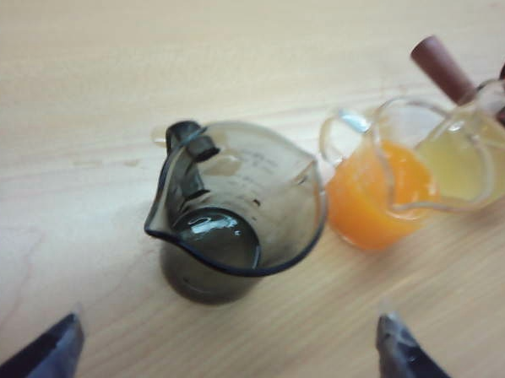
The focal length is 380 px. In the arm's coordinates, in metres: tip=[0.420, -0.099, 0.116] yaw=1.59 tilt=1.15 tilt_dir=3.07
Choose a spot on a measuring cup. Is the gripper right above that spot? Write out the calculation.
Measuring cup: pixel (239, 208)
Spot straight below the gripper: below the picture
Gap right in the picture ≈ 0.009 m
Gap up in the picture ≈ 0.072 m
Picture right, in the arm's axes = (cos(yaw), sin(yaw)) = (cos(1.59), sin(1.59)) = (-0.019, 1.000)
Picture up, in the arm's axes = (-sin(yaw), cos(yaw)) = (-1.000, -0.019)
Move = gap right × picture right + gap up × picture up = 0.009 × (-0.019, 1.000) + 0.072 × (-1.000, -0.019) = (-0.072, 0.008) m
New position = tip + move = (0.420, -0.099) + (-0.072, 0.008) = (0.348, -0.091) m
Distance to move = √((-0.072)² + 0.008²) = 0.072 m
Lined up (within 0.02 m)? 0.072 ≥ 0.02, so no
